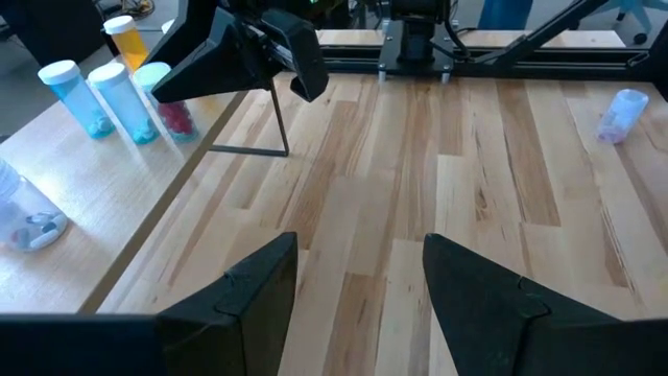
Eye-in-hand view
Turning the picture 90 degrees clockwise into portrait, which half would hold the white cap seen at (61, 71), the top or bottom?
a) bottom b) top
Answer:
b) top
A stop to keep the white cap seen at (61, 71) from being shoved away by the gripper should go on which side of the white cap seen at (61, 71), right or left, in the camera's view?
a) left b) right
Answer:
a) left
